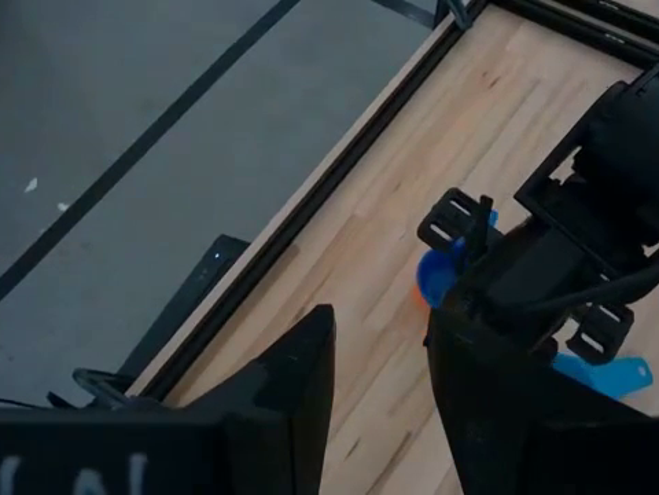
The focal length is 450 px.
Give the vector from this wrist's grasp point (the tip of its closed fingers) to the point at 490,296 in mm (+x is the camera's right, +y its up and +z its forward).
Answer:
(69, -5, 117)

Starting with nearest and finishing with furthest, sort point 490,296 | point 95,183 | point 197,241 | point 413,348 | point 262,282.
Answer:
point 490,296
point 413,348
point 262,282
point 197,241
point 95,183

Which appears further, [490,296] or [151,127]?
[151,127]

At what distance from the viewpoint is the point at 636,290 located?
0.702 ft

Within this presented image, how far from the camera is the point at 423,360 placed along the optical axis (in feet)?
1.617

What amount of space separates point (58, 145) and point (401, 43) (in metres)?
1.408

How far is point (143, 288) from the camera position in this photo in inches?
58.44

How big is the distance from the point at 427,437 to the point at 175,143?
1534 millimetres

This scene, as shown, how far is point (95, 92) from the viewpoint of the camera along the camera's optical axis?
71.96 inches

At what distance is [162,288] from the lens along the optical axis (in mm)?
1477

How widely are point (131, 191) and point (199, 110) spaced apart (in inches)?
16.14

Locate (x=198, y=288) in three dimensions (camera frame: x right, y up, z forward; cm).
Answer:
(-27.2, -8.4, 93.5)

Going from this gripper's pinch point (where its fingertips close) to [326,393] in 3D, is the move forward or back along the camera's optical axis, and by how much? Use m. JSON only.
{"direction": "back", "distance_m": 0.020}

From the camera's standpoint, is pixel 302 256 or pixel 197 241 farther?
pixel 197 241

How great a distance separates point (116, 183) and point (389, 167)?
1.373m

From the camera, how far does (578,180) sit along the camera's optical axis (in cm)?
23.3

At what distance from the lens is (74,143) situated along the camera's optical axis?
5.709 feet

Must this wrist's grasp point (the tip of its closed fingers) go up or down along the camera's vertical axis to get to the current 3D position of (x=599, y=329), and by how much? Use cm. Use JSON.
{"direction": "down", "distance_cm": 4.3}

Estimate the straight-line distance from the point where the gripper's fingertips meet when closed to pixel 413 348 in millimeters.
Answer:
410

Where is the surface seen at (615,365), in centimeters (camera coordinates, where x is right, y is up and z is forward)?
(29.3, -12.0, 43.9)

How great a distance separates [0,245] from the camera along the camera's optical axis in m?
1.601

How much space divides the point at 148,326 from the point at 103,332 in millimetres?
149

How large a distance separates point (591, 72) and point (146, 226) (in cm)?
140.3

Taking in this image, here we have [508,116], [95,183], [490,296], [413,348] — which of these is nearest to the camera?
[490,296]

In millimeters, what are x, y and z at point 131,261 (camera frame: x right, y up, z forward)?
(-669, -49, 1525)

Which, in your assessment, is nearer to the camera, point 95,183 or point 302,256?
point 302,256

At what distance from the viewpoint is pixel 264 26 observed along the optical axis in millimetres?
1900
